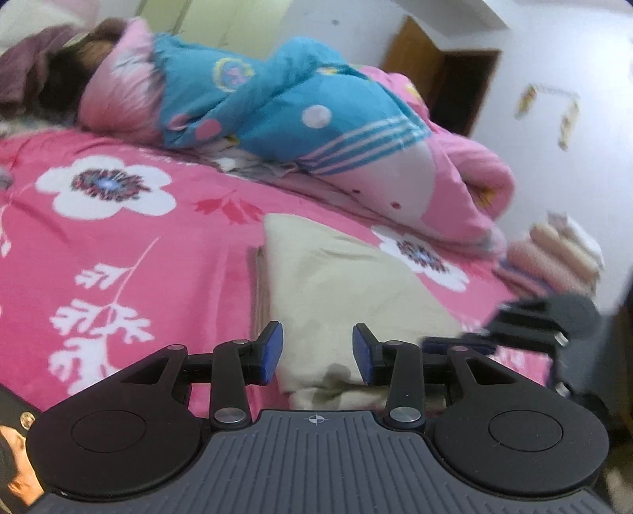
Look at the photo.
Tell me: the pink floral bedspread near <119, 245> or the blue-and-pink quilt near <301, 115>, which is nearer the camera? the pink floral bedspread
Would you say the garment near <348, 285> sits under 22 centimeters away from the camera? no
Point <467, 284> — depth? 57.1 centimeters
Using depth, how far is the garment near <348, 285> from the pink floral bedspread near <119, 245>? 22.6 centimeters
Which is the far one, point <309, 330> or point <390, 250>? point <390, 250>
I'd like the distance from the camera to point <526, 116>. 152.4 centimeters
